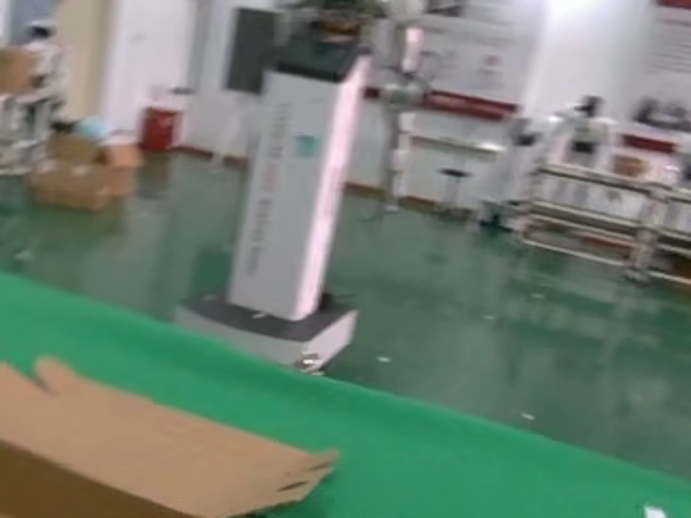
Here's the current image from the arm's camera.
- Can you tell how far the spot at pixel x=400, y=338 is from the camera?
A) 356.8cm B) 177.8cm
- A
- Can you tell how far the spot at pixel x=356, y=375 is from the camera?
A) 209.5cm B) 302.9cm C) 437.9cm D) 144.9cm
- B
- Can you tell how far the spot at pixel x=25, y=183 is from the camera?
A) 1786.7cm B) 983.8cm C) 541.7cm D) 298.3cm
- C
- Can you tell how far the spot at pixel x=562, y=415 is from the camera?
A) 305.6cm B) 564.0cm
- A
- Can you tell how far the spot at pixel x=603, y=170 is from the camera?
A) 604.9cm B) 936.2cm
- A
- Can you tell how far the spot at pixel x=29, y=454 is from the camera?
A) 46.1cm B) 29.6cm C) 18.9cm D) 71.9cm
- A
